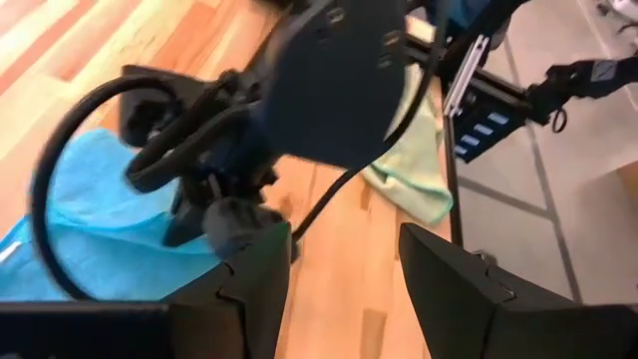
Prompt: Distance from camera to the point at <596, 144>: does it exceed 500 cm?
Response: no

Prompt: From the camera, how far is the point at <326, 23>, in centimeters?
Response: 11.9

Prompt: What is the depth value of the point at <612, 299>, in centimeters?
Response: 188.6

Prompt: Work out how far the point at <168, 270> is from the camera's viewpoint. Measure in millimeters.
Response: 323

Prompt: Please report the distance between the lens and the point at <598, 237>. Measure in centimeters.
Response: 212.7

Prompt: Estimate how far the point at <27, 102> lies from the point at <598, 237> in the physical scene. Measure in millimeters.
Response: 2840

